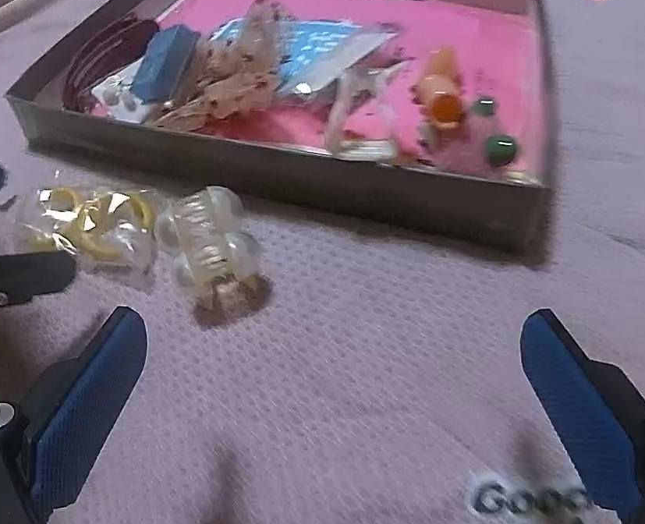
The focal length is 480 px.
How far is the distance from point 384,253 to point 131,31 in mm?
237

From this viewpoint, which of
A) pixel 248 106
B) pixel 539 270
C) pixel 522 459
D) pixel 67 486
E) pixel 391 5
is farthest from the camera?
pixel 391 5

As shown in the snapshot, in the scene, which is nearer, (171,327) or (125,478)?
(125,478)

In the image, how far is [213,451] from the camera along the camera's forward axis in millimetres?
158

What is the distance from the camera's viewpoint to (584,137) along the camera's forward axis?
22.3 centimetres

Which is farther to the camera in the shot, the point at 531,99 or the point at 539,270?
the point at 531,99

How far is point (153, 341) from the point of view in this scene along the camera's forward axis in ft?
0.603

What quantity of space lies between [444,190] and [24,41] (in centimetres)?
40.0

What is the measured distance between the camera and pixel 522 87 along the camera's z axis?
0.251 meters

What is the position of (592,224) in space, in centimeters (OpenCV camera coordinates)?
(12.3, -1.3, 19.3)

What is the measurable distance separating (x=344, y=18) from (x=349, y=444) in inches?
11.02

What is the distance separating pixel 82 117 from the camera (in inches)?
8.44

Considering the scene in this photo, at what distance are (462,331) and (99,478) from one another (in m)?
0.148

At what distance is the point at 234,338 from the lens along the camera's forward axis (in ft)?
0.599

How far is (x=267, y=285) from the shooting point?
195 mm

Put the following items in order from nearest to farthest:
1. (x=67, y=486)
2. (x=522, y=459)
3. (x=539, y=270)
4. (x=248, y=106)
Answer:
(x=67, y=486)
(x=522, y=459)
(x=539, y=270)
(x=248, y=106)

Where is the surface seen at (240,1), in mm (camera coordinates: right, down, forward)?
(-68, -207, 339)

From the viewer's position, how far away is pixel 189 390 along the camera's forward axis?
0.564ft

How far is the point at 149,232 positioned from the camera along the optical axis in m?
0.213

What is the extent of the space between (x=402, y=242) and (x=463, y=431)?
0.272ft

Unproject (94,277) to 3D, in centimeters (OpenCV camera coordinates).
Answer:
(-10.4, 1.0, 20.2)

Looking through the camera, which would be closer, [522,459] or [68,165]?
[522,459]

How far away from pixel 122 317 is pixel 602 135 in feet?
0.800
